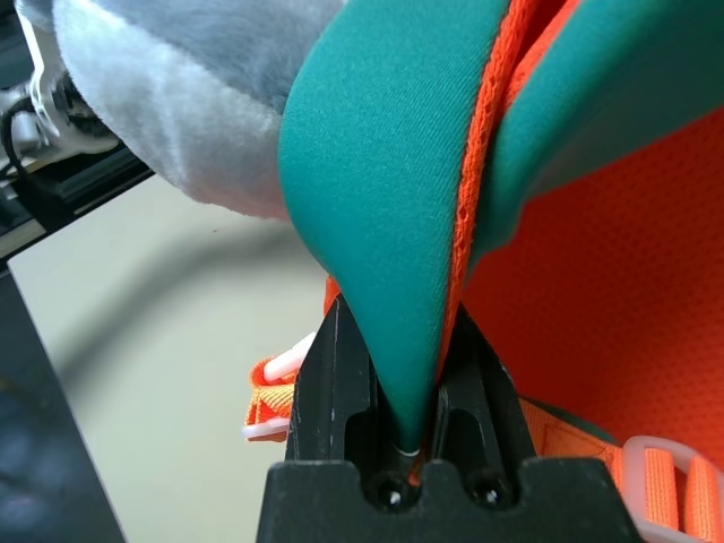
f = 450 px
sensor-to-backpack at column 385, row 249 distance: 7 cm
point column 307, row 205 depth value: 8 cm
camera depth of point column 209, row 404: 33 cm
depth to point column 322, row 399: 8 cm
